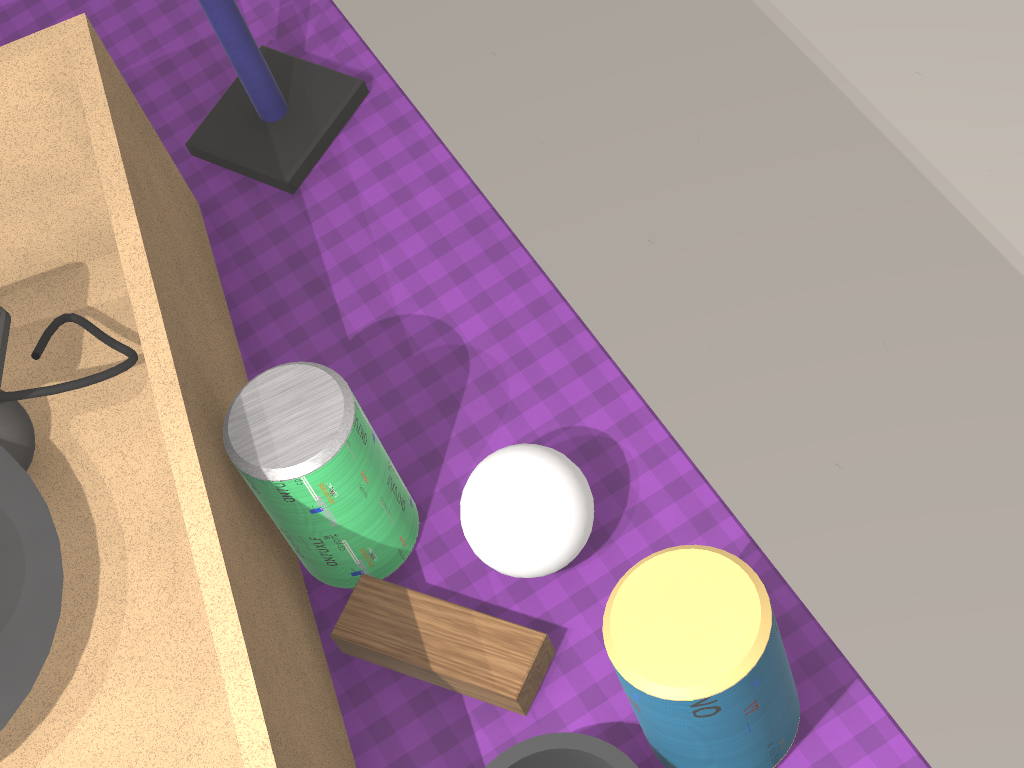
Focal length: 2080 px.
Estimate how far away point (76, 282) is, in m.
1.225
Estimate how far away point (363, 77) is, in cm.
126.2
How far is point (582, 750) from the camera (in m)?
0.943
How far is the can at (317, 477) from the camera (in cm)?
100.1
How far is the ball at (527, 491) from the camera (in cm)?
101.7
